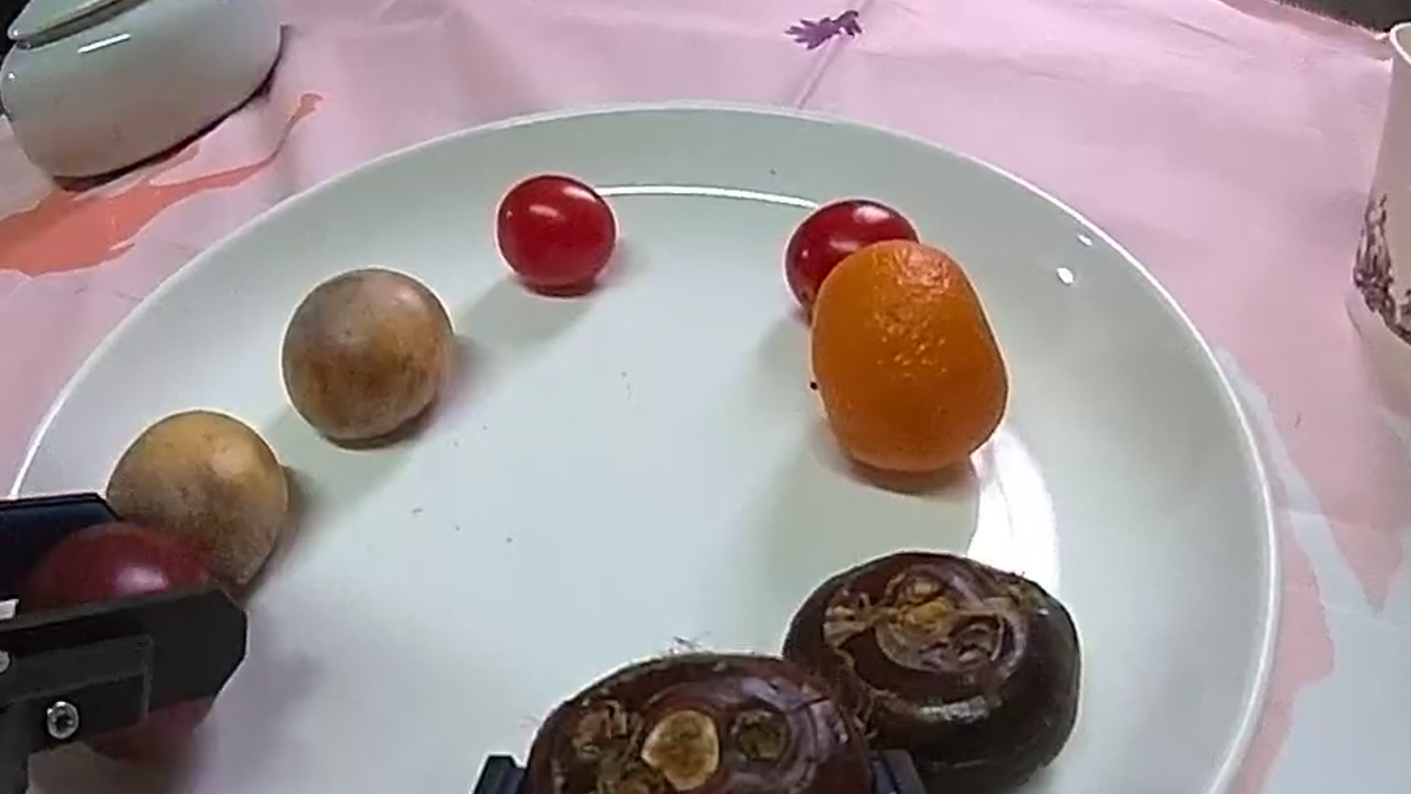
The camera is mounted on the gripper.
Would nudging the tomato at column 557, row 226 rightward in the camera's view give it more room from the mandarin at column 912, row 375? no
Coming at the tomato at column 557, row 226 from the side opposite the mandarin at column 912, row 375: is that the right or left in the camera image? left
